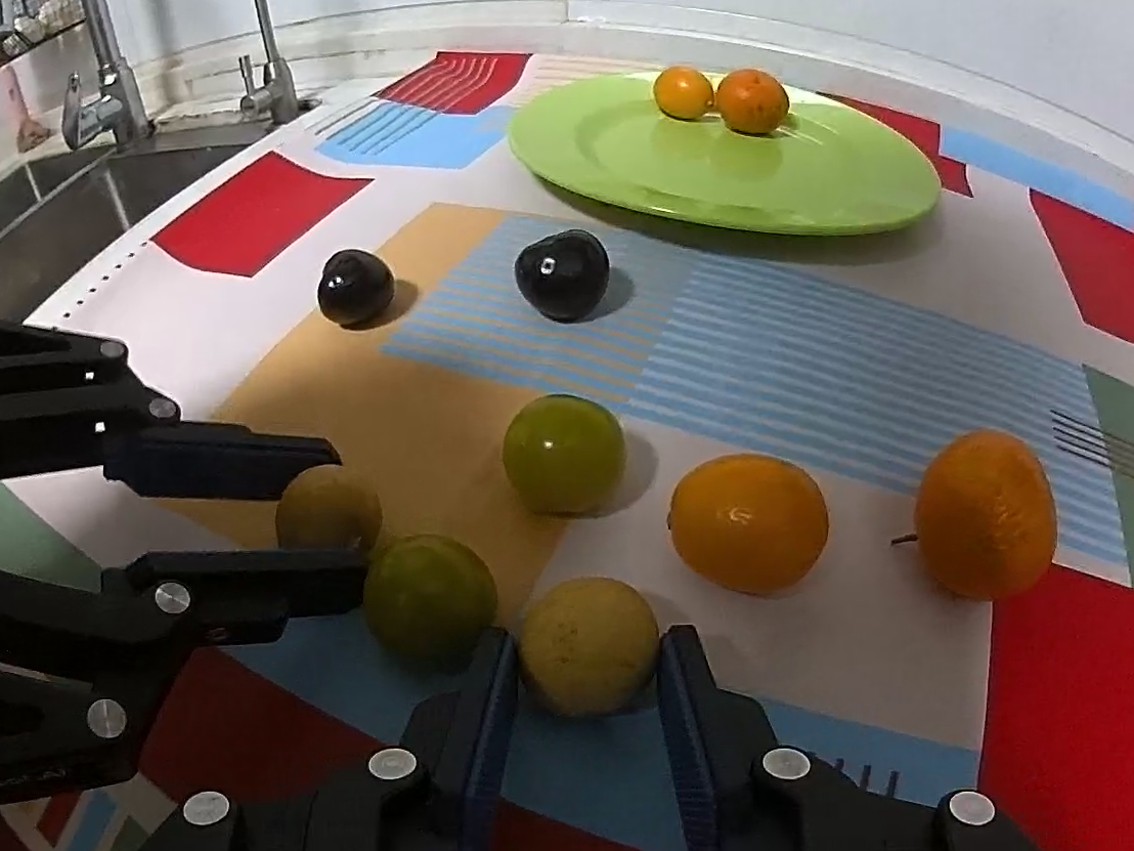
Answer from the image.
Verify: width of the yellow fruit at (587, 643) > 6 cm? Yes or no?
No.
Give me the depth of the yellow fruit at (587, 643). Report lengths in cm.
Around 10.9 cm.
